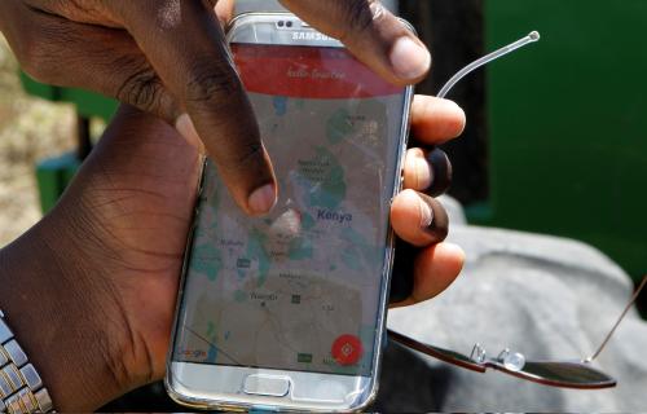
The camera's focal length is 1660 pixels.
Q1. How broad is the phone screen located at (311,225)?
A1. About 7.2 cm.

Q2. Which is bigger in real life, the phone home button located at (267,386) or the sunglasses lens located at (563,374)?
A2. The sunglasses lens.

Q3. Please tell me how long the phone screen located at (311,225) is.
A3. About 12.3 cm.

